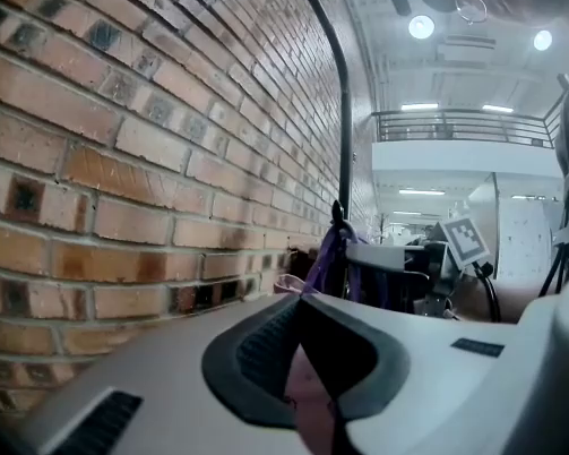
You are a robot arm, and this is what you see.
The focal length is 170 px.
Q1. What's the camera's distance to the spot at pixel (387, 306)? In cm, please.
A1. 20.5 centimetres

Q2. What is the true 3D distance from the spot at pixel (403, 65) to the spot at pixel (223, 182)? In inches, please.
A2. 249.2 inches

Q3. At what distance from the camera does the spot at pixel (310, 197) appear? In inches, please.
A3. 28.1 inches

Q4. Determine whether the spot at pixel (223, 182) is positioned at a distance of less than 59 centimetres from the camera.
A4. Yes

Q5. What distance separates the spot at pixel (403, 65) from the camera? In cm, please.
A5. 294.9 centimetres

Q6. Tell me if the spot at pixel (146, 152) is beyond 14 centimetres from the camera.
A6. Yes

